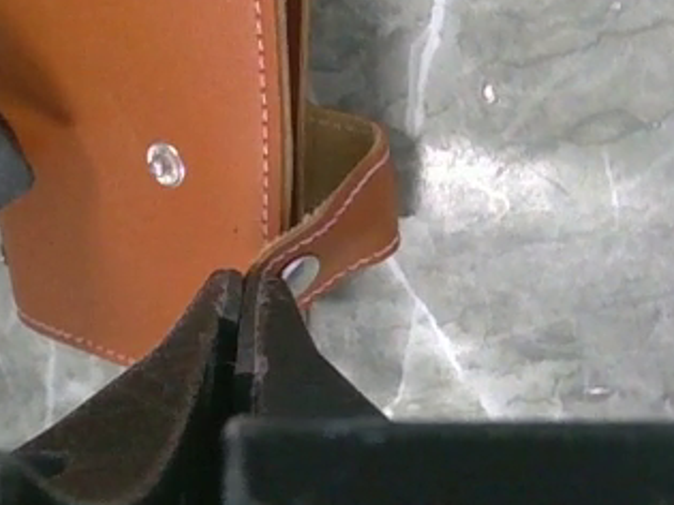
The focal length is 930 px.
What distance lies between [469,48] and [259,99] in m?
0.038

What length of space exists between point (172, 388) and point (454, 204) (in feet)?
0.290

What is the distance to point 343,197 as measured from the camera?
157mm

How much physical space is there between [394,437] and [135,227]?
147mm

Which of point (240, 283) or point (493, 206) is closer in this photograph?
point (240, 283)

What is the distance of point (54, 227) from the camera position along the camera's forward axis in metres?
0.188

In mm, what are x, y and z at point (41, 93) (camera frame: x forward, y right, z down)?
(171, -56, -30)

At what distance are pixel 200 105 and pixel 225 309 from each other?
0.040 metres

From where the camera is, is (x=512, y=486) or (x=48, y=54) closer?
(x=512, y=486)

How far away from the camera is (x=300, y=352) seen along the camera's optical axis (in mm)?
111

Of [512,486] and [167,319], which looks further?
[167,319]

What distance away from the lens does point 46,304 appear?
202 mm

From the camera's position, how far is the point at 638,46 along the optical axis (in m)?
0.146

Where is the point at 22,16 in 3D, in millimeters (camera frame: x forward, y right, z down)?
(162, -57, -43)

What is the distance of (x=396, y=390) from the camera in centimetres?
20.4

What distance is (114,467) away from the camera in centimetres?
7.7

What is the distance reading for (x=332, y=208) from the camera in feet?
0.509

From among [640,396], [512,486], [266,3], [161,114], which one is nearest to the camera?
[512,486]

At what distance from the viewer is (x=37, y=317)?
8.10 inches

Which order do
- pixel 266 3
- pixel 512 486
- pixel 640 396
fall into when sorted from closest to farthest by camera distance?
pixel 512 486, pixel 266 3, pixel 640 396

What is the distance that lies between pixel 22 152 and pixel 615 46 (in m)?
0.104

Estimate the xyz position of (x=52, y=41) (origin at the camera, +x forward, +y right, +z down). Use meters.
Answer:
(0.162, -0.051, -0.038)
